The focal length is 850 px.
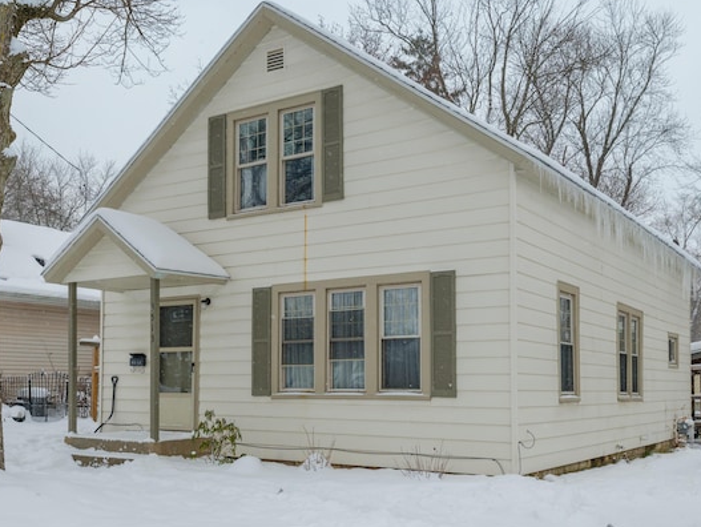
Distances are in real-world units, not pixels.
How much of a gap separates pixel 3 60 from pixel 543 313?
690 centimetres

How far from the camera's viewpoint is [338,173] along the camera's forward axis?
1127 cm

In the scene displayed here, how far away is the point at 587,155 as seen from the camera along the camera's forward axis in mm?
29406

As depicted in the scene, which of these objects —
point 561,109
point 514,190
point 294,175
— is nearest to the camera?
point 514,190

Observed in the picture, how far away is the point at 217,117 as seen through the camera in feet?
41.4

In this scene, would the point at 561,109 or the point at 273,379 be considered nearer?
the point at 273,379

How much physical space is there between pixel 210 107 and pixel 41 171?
3565 centimetres

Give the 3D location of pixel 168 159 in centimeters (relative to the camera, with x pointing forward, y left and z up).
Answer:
(1315, 283, 162)

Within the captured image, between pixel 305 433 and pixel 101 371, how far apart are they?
160 inches

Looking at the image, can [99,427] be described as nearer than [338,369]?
No

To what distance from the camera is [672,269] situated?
16973 mm

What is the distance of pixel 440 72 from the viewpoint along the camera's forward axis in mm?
26907

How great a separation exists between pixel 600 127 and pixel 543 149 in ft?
7.67

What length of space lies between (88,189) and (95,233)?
36426mm

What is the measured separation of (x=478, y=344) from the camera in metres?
10.0

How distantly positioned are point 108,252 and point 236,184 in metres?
2.07

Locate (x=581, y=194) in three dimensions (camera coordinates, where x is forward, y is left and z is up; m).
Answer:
(11.23, -3.02, 0.89)

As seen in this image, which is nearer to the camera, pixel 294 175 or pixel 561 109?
pixel 294 175

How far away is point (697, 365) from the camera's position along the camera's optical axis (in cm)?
2156

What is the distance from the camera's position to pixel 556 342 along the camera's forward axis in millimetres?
10901

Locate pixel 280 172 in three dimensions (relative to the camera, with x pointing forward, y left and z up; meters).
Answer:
(11.98, 0.99, 1.28)

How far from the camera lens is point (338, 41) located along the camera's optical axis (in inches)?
439

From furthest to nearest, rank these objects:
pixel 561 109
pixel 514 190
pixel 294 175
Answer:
pixel 561 109 > pixel 294 175 > pixel 514 190
